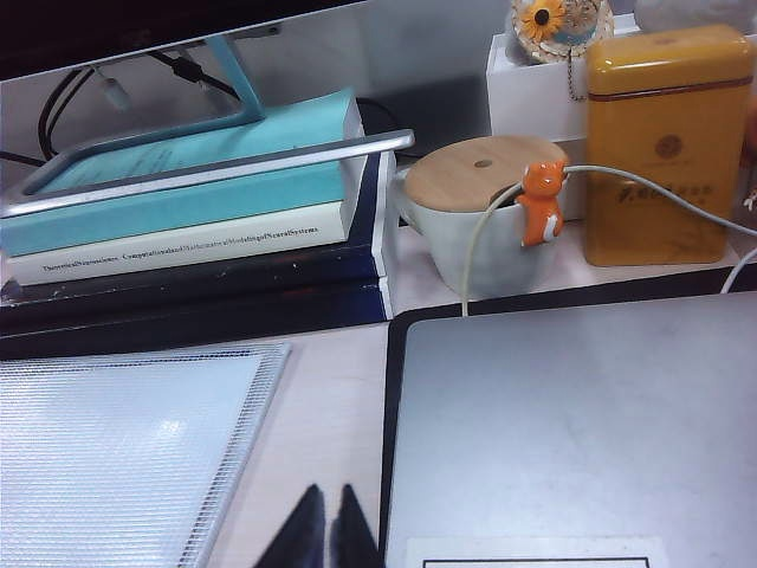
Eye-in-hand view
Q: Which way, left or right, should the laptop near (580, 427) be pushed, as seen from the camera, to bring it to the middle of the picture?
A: left
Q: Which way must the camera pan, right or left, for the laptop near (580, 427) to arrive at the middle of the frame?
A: right
